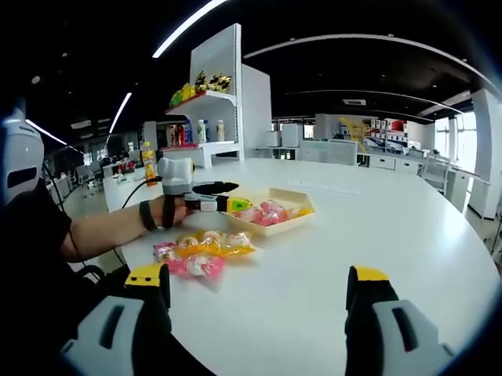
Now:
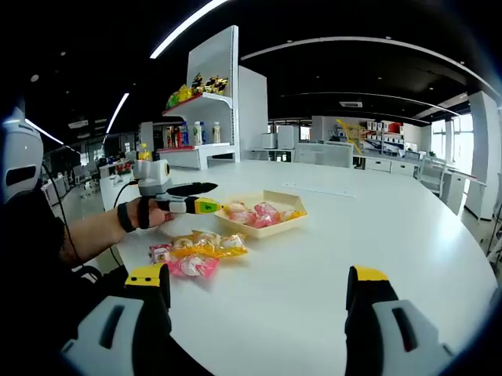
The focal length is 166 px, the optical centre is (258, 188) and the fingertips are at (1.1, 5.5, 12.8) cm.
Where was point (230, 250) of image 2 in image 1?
[236, 248]
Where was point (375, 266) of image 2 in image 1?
[376, 266]
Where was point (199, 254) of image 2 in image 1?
[204, 253]
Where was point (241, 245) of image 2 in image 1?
[248, 243]
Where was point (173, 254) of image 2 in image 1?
[178, 254]
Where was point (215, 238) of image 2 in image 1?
[221, 236]
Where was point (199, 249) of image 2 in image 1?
[205, 248]
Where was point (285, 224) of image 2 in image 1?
[293, 222]
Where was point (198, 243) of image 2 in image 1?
[203, 241]
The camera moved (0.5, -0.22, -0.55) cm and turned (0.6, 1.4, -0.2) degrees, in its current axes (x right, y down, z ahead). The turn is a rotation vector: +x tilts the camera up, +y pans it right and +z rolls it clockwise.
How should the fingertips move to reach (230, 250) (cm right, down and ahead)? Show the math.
Match in image 1: (236, 248)
Lens distortion: small
Without the rotation = (236, 248) rotated by (-0.6, -1.4, 0.2) degrees = (232, 250)
Disparity in x = 232 - 230 = 2 px, too small to triangulate
Depth by eye ~ 24.8 cm
Right of the camera ~ -4.4 cm
Down from the camera ~ 9.8 cm
From the fingertips = (right, down, depth) - fingertips = (-4.4, 9.8, 24.8) - (1.1, 5.5, 12.8) = (-5.5, 4.3, 12.0) cm
Is that point where the fingertips would close? no
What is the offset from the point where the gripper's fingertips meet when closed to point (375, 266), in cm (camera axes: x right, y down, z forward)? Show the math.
Match in image 1: (376, 266)
Lens distortion: too large to triangulate
Depth by eye ~ 19.5 cm
Right of the camera ~ 18.9 cm
Down from the camera ~ 12.6 cm
From the fingertips = (right, down, depth) - fingertips = (18.9, 12.6, 19.5) - (1.1, 5.5, 12.8) = (17.8, 7.1, 6.7) cm
Is that point where the fingertips would close? no
